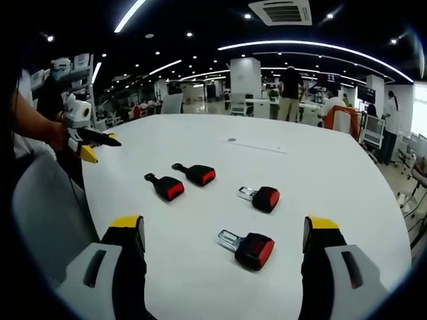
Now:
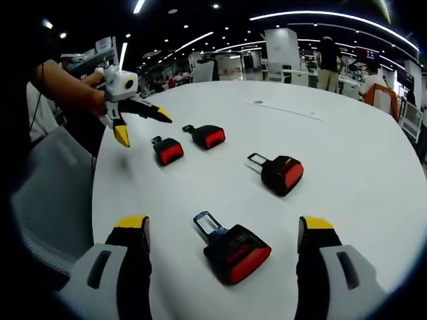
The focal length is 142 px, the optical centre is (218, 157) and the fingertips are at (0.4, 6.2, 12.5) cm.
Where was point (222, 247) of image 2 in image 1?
[247, 247]
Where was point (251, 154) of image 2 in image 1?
[240, 187]
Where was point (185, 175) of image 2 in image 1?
[190, 207]
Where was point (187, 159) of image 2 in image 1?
[188, 194]
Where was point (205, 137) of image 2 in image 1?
[202, 176]
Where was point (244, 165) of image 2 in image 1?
[236, 195]
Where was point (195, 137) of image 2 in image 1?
[189, 175]
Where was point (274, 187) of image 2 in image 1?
[263, 207]
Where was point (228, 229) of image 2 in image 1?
[244, 237]
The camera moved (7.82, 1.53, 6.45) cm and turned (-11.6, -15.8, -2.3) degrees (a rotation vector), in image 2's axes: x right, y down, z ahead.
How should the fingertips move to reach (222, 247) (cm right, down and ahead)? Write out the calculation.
In image 1: (247, 247)
Lens distortion: too large to triangulate
Depth by eye ~ 10.3 cm
Right of the camera ~ 0.4 cm
Down from the camera ~ 7.7 cm
Offset = (right, down, depth) - fingertips = (0.4, 7.7, 10.3) - (0.4, 6.2, 12.5) = (0.0, 1.5, -2.2) cm
Would closing now pinch that exact spot? maybe
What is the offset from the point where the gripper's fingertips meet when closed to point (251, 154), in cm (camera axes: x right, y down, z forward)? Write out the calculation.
In image 1: (240, 187)
Lens distortion: small
With the camera's turn undone = (240, 187) rotated by (11.6, 15.8, 2.3) degrees = (281, 161)
Shift in x = 281 - 251 = 30 px
Pixels from centre = 281 - 218 = 63 px
Depth = (focal length * move right - pixels from centre * move ahead) / shift = (142 * 7.82 - 63 * 6.45) / 30 = (1110.44 - 406.35) / 30 = 704.09 / 30 = 23.5 cm
Right of the camera = (x - centre x) * depth / focal length = (251 - 218) * 23.5 / 142 = 5.5 cm
Down from the camera = (y - centre y) * depth / focal length = (154 - 157) * 23.5 / 142 = -0.5 cm
Offset = (right, down, depth) - fingertips = (5.5, -0.5, 23.5) - (0.4, 6.2, 12.5) = (5.1, -6.7, 11.0) cm
Would closing now pinch that exact spot? no
